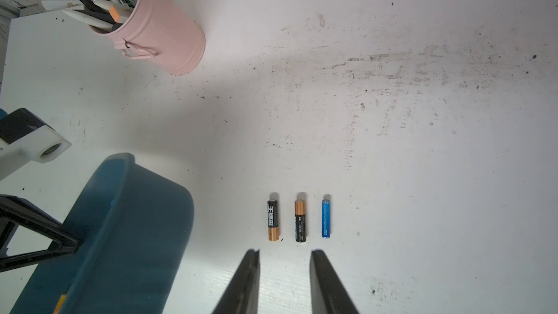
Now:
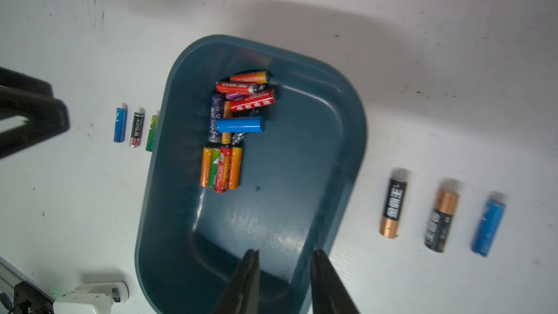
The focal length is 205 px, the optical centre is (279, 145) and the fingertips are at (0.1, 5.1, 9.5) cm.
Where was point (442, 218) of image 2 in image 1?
[297, 218]
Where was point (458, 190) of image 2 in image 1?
[306, 198]
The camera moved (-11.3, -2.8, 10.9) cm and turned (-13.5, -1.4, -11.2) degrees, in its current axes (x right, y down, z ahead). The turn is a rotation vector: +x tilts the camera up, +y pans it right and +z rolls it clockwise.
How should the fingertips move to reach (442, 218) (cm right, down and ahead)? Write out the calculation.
Match in image 1: (297, 218)
Lens distortion: small
Without the rotation = (297, 218) rotated by (13.5, 1.4, 11.2) degrees = (292, 170)
Shift in x = 292 − 442 = -150 px
Pixels from centre = 292 − 279 = 13 px
Depth = (focal length × move right − pixels from centre × move ahead) / shift = (205 × (-11.3) − 13 × 10.9) / (-150) = (-2316.5 − 141.7) / (-150) = -2458.2 / (-150) = 16.4 cm
Right of the camera ≈ 13.0 cm
Down from the camera ≈ 5.5 cm
Offset = (right, down, depth) − fingertips = (13.0, 5.5, 16.4) − (0.1, 5.1, 9.5) = (12.9, 0.4, 6.9) cm
Would closing now pinch that exact spot? no
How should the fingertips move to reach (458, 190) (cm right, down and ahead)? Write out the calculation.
Match in image 1: (306, 198)
Lens distortion: small
Without the rotation = (306, 198) rotated by (13.5, 1.4, 11.2) degrees = (304, 153)
Shift in x = 304 − 458 = -154 px
Pixels from centre = 304 − 279 = 25 px
Depth = (focal length × move right − pixels from centre × move ahead) / shift = (205 × (-11.3) − 25 × 10.9) / (-154) = (-2316.5 − 272.5) / (-154) = -2589 / (-154) = 16.8 cm
Right of the camera ≈ 14.7 cm
Down from the camera ≈ 3.5 cm
Offset = (right, down, depth) − fingertips = (14.7, 3.5, 16.8) − (0.1, 5.1, 9.5) = (14.6, -1.6, 7.3) cm
Would closing now pinch that exact spot? no
